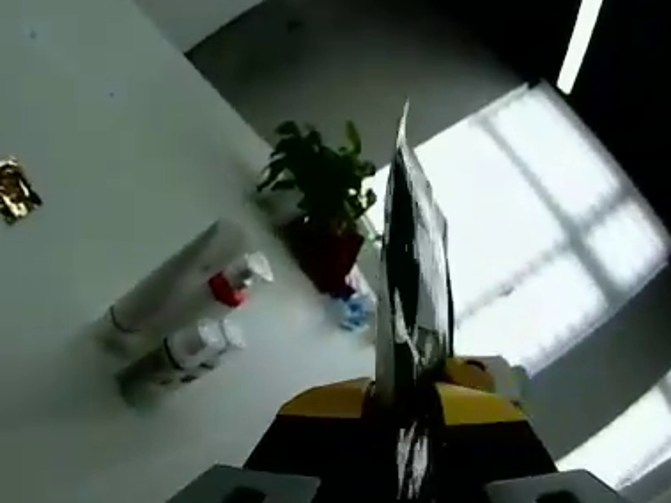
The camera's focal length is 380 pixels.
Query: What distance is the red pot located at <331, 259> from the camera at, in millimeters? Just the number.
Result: 1133
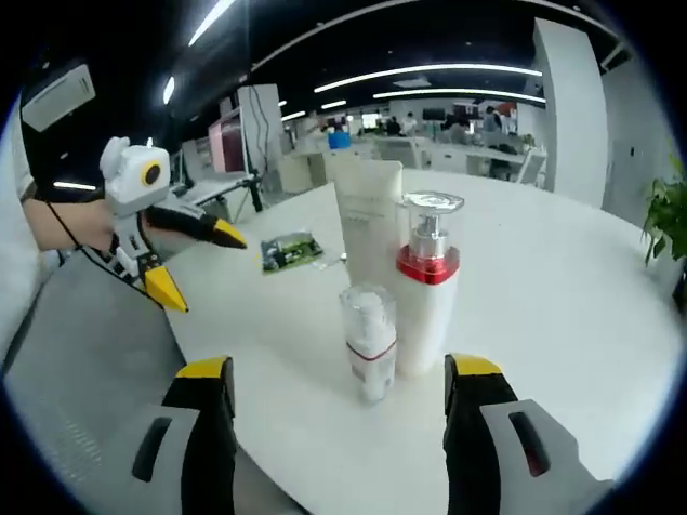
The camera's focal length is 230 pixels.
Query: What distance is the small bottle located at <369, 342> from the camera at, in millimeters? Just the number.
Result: 132
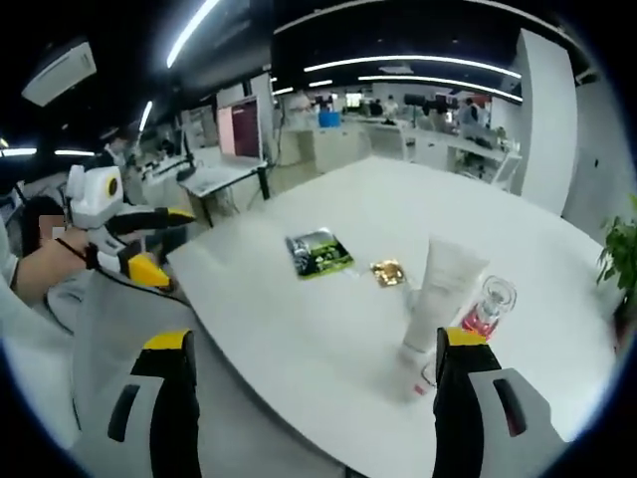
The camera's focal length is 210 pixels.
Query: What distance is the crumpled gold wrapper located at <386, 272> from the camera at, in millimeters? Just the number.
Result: 395
